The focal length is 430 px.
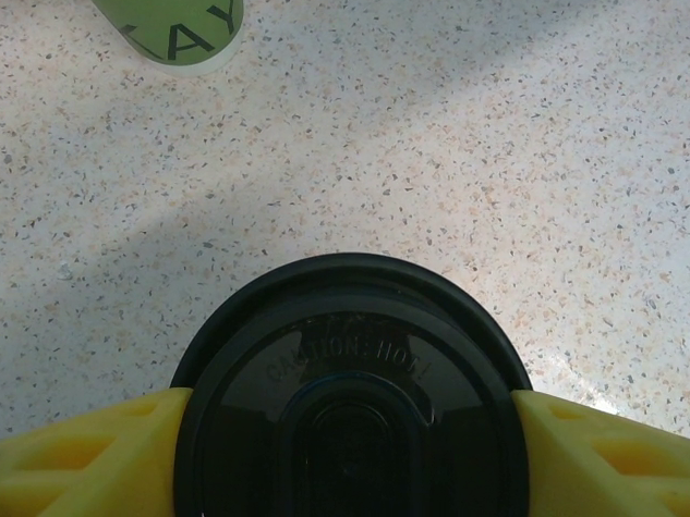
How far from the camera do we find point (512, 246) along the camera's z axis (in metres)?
0.22

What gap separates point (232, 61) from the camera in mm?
238

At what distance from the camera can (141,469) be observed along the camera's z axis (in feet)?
0.23

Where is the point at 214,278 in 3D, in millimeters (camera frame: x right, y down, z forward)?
(-66, 10, 215)

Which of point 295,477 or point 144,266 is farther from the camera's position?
point 144,266

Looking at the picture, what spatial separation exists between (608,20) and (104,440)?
0.32m

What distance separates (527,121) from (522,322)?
112 millimetres

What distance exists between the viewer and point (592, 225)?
0.23m

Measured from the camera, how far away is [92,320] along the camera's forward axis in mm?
210

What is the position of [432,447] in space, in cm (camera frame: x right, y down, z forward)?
(1.7, 3.7, 8.3)

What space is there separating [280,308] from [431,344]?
0.03 metres

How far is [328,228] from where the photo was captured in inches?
8.73

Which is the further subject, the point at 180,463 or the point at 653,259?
the point at 653,259

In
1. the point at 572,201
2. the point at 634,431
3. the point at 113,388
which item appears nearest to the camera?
the point at 634,431

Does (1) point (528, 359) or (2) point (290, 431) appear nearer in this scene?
(2) point (290, 431)

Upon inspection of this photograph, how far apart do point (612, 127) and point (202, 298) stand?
0.798 ft

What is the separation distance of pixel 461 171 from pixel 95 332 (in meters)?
0.21

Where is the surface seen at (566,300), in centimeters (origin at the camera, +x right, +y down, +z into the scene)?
(11.5, 2.2, 21.8)

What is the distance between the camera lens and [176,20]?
7.36 inches

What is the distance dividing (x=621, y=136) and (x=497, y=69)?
0.08m

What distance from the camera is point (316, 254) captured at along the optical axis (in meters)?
0.22

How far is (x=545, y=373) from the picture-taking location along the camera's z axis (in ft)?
0.69

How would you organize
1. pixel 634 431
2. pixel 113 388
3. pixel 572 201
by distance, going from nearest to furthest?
pixel 634 431, pixel 113 388, pixel 572 201
